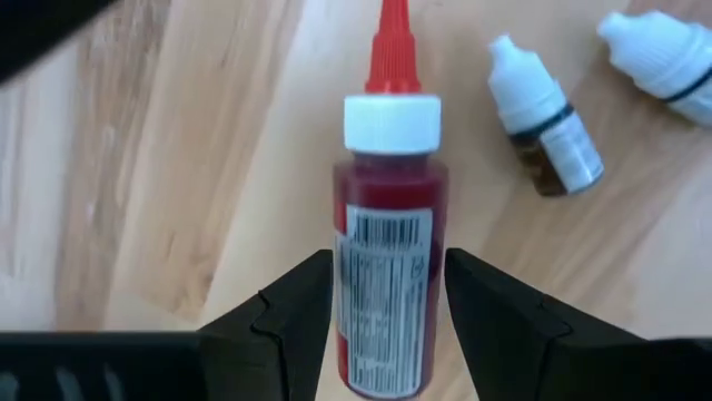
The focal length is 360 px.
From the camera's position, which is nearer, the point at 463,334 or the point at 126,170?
the point at 463,334

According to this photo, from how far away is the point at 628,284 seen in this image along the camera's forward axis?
0.426 ft

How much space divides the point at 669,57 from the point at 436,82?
0.060m

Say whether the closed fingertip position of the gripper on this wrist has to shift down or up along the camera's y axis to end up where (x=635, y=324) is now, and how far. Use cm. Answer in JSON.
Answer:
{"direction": "down", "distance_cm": 2.7}

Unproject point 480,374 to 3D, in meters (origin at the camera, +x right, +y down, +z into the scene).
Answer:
(0.028, 0.039, 0.082)

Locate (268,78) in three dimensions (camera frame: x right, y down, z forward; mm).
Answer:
(-31, -43, 124)

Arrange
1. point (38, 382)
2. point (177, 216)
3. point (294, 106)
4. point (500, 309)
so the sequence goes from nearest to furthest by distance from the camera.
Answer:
point (38, 382) → point (500, 309) → point (294, 106) → point (177, 216)

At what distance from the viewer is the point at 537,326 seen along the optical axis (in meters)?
0.060

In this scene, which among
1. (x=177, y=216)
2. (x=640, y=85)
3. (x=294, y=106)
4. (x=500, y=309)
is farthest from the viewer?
(x=177, y=216)

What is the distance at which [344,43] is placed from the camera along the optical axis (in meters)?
0.117

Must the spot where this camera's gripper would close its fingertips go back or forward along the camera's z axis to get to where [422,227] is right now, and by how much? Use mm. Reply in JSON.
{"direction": "back", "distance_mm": 17}

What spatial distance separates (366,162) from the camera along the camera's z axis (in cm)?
9.3

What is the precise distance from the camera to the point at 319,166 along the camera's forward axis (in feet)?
0.432

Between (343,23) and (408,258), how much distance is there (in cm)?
7.7

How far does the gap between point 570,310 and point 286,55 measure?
10.9 cm

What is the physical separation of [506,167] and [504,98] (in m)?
0.028

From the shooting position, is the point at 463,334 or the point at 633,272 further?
the point at 633,272

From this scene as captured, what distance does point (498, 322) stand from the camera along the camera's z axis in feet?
0.235

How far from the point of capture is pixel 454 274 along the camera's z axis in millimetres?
95

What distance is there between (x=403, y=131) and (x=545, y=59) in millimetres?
59

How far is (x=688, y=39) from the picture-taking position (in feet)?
0.295

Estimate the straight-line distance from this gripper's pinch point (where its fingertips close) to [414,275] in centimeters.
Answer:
1.5

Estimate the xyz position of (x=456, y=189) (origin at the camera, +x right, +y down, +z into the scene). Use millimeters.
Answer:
(35, -5, 127)

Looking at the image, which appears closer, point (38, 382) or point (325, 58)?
point (38, 382)

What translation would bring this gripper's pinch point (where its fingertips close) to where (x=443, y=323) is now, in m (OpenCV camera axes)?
(0.024, 0.029, 0.034)

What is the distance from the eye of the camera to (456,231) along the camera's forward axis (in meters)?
0.132

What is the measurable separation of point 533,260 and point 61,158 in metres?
0.190
